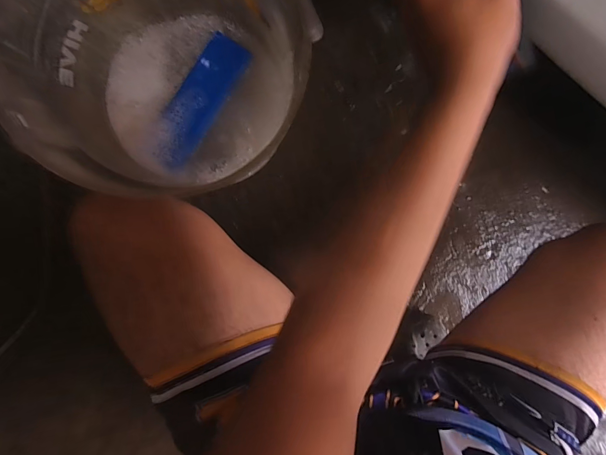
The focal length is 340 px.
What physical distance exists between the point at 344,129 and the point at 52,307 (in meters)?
0.585

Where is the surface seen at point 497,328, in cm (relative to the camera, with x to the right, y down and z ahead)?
(25.7, 13.1, 44.2)

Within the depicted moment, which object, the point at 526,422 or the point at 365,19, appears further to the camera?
the point at 365,19

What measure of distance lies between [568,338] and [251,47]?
592 mm

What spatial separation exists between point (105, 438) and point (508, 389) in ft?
2.220

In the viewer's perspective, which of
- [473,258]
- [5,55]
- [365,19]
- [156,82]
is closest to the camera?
[5,55]

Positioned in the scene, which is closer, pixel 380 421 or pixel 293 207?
pixel 380 421

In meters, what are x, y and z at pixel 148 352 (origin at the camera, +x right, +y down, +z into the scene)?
(-0.155, 0.125, 0.361)

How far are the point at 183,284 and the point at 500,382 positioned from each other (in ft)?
1.234

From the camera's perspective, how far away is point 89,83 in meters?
0.474

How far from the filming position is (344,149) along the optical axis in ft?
2.118

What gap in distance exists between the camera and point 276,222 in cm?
63.8

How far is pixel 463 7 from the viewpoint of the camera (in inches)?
8.99

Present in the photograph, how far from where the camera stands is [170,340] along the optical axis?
35.3cm

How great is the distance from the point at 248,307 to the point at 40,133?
27.9 cm

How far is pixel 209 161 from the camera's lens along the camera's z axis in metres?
0.544

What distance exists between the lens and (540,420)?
37.3 cm

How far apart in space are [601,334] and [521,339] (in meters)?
0.084

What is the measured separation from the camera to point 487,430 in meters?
0.356

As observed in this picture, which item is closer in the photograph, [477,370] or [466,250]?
[477,370]

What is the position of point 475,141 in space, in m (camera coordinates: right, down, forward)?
(0.135, -0.068, 0.258)

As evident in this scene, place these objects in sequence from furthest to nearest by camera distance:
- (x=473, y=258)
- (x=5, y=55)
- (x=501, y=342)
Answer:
(x=473, y=258) > (x=501, y=342) > (x=5, y=55)

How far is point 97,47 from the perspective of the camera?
1.568ft
